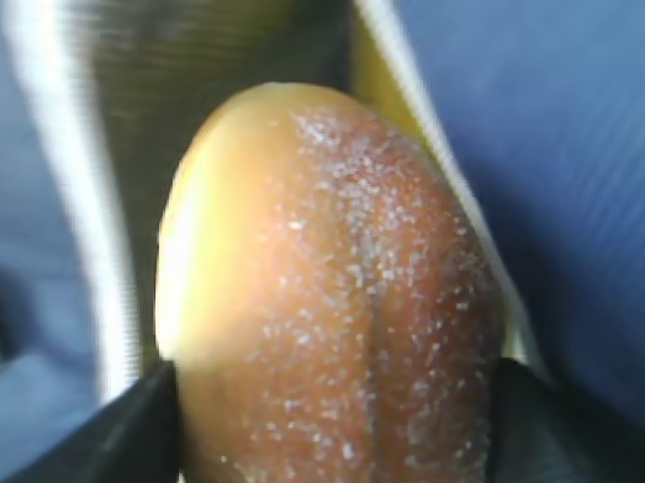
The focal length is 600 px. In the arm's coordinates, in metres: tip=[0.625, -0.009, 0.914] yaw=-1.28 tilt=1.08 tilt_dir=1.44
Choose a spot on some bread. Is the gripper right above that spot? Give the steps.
Bread: pixel (329, 327)
Where the gripper would land: (333, 400)
Gap right in the image ≈ 0.017 m
Gap up in the image ≈ 0.018 m
Image right, in the arm's axes = (cos(yaw), sin(yaw)) = (cos(-1.28), sin(-1.28)) = (0.287, -0.958)
Image up, in the arm's axes = (-sin(yaw), cos(yaw)) = (0.958, 0.287)
Move = gap right * image right + gap up * image up = 0.017 * (0.287, -0.958) + 0.018 * (0.958, 0.287) = (0.022, -0.011) m
Goal = tip + move = (0.625, -0.009) + (0.022, -0.011) = (0.647, -0.020) m
Distance to move = sqrt(0.022^2 + (-0.011)^2) = 0.025 m
Lined up (within 0.02 m)? 0.025 >= 0.02, so no
